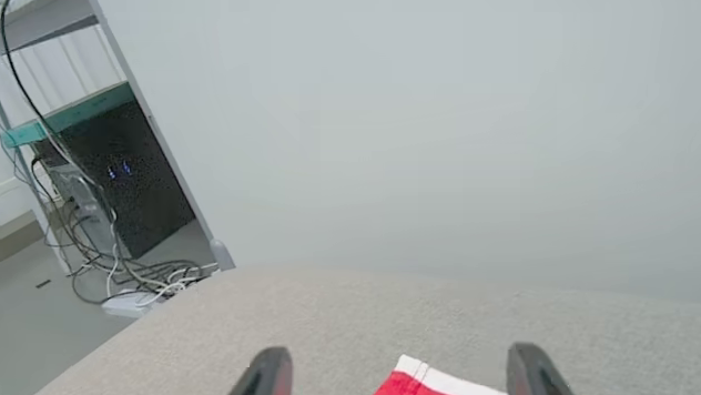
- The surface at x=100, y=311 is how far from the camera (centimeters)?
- 154 centimeters
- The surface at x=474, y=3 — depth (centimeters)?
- 66 centimeters
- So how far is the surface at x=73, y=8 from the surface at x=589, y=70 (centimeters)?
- 100 centimeters
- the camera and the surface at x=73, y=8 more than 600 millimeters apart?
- yes
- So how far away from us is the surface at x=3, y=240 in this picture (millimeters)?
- 2145 millimeters
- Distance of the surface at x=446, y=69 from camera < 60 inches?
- yes
